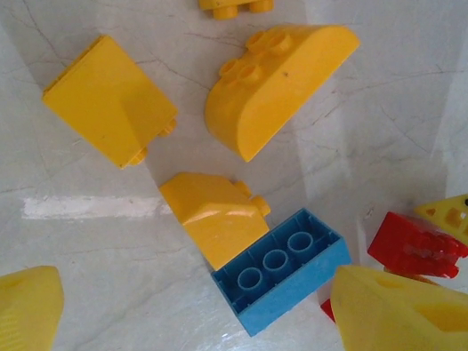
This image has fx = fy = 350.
If the image were displayed upside down on a monitor, which of the blue brick at (x=291, y=261) or the yellow brick at (x=103, y=95) would a viewer see further up the screen?
=> The blue brick.
To correct an aim that landed on the blue brick at (x=291, y=261) when the yellow brick at (x=103, y=95) was the target, which way in the image should it move, left or right?
=> Left.
If the gripper were directly over the blue brick at (x=291, y=261) but should be over the yellow brick at (x=103, y=95), which way should it shift to correct the error, left or right?
=> Left.
In a nearest-first ordering of the blue brick at (x=291, y=261) and the yellow brick at (x=103, y=95) by distance from the camera, would placing the yellow brick at (x=103, y=95) first be wrong or correct?
=> Correct.
If a background remover erased everything farther away than the nearer of the blue brick at (x=291, y=261) and the yellow brick at (x=103, y=95), would the blue brick at (x=291, y=261) survive?
=> No.
